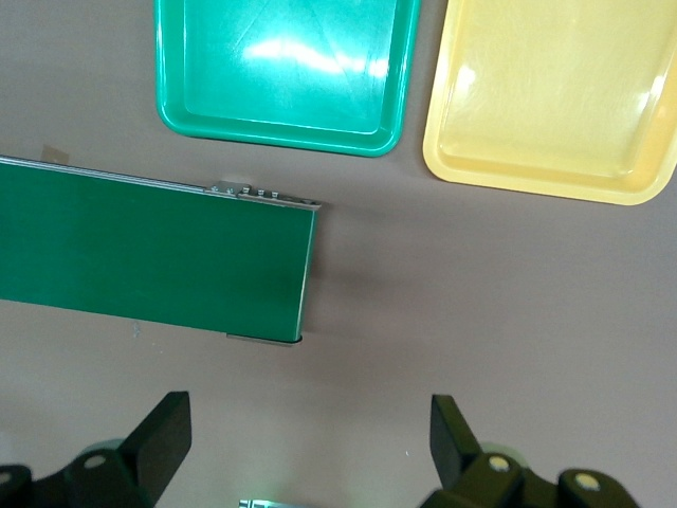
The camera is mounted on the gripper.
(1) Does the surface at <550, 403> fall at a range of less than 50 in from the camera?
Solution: yes
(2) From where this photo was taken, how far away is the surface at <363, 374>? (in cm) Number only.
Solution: 54.4
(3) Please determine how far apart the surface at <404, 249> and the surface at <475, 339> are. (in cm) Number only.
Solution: 15.4
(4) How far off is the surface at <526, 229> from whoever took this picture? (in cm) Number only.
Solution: 47.5
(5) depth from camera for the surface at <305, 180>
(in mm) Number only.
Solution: 463
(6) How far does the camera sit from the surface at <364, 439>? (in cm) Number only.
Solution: 57.9
